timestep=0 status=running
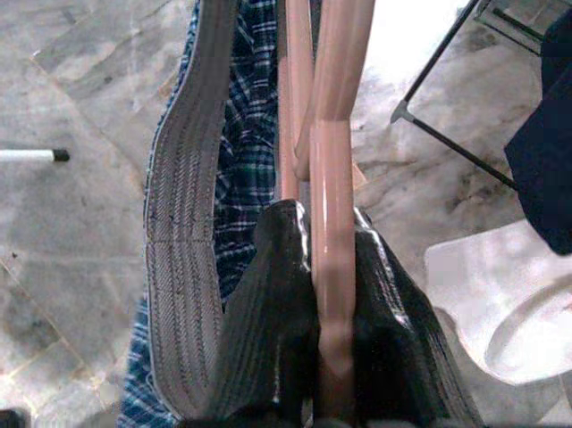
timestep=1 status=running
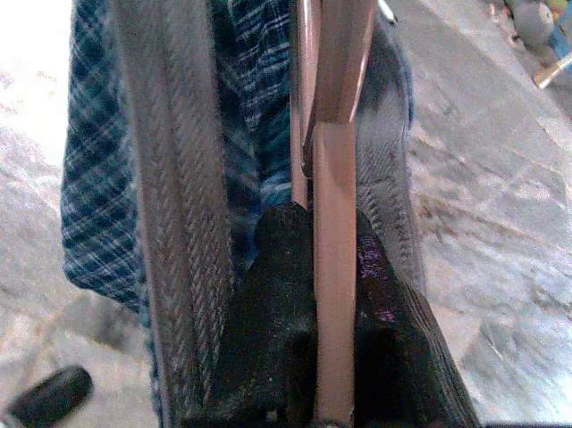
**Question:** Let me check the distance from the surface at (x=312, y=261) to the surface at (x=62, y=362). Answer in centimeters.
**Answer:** 68.7 centimeters

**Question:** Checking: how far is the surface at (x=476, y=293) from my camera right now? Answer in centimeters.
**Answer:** 99.3 centimeters

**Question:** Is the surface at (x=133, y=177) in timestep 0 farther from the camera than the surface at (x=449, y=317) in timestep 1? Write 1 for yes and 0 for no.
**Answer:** 0

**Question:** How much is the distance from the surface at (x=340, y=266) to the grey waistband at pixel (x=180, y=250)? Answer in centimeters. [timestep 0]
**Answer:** 8.9 centimeters

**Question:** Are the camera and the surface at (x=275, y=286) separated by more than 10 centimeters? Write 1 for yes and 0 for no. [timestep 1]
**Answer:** 0

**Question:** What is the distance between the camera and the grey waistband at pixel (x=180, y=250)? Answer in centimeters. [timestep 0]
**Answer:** 13.5 centimeters

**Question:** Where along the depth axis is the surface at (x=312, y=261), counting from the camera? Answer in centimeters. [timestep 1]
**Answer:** 6.7 centimeters

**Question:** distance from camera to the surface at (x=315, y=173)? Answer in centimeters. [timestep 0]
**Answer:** 6.6 centimeters

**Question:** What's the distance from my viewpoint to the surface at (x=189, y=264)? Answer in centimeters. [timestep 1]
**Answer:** 7.7 centimeters

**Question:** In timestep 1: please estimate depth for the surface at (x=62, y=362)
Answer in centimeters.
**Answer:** 59.3 centimeters

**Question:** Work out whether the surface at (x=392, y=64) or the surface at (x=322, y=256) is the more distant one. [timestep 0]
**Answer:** the surface at (x=392, y=64)

